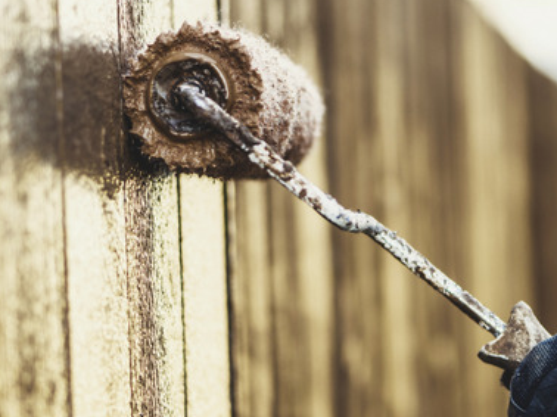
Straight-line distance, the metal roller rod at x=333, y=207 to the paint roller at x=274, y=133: 5.2cm.
